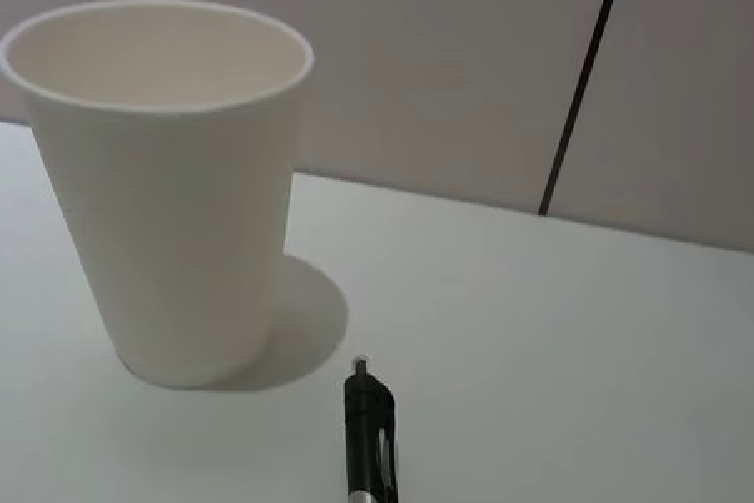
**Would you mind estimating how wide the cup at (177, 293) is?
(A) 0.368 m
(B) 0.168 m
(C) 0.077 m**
C

